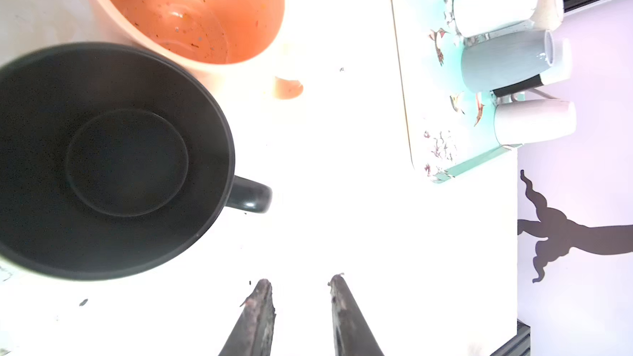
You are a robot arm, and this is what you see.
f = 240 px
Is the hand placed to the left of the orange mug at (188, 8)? No.
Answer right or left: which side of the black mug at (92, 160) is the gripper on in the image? right
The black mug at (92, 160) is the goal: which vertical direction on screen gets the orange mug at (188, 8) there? down
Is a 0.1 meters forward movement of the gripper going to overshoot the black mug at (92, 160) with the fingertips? Yes.
